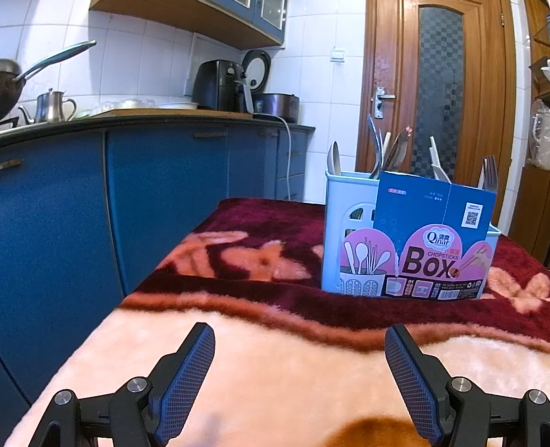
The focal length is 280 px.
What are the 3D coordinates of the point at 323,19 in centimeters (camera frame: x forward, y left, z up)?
(134.0, -24.4, 122.4)

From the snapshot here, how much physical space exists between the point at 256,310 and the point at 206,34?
154.6 centimetres

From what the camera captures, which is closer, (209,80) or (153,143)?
(153,143)

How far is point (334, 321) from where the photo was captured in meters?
0.212

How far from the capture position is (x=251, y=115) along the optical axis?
3.302ft

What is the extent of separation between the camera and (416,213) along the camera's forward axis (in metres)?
0.220

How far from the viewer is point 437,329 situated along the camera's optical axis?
193 millimetres

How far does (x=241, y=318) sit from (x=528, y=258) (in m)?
0.464

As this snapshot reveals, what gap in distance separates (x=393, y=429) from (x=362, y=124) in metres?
1.511

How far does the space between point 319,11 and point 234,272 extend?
1.700m

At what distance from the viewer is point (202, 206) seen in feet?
2.859

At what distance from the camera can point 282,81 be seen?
1.554 m

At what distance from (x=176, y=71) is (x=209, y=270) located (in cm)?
127.5

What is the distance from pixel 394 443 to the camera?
10.5 centimetres

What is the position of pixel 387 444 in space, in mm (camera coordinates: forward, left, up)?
(105, -56, -114)

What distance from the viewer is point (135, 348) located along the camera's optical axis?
0.571ft

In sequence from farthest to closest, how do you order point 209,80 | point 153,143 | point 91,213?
1. point 209,80
2. point 153,143
3. point 91,213

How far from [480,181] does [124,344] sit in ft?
1.270

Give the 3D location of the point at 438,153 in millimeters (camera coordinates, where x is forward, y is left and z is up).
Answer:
(1276, -845, 392)

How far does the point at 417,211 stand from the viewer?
8.65 inches

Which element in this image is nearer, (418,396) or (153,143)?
(418,396)

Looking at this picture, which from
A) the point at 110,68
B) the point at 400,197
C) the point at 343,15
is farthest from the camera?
the point at 343,15

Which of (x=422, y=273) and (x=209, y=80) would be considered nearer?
(x=422, y=273)
